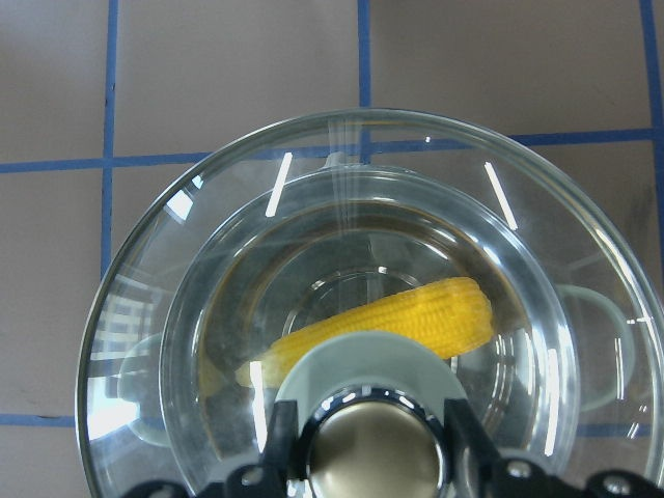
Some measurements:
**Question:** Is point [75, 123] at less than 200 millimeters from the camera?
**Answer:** no

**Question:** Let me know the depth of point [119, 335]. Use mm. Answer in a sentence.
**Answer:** The distance between the lens and point [119, 335] is 212 millimeters.

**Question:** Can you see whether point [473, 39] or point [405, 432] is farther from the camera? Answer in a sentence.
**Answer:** Of point [473, 39] and point [405, 432], the one farther from the camera is point [473, 39].

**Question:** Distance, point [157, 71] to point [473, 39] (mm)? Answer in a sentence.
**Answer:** Measured point to point, point [157, 71] and point [473, 39] are 295 millimeters apart.

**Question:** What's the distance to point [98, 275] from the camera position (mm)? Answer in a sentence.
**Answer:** The distance from the camera to point [98, 275] comes out to 446 millimeters.

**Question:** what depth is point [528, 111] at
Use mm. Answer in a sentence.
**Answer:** Point [528, 111] has a depth from the camera of 411 millimeters.

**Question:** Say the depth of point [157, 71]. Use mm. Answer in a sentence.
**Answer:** The depth of point [157, 71] is 459 millimeters.

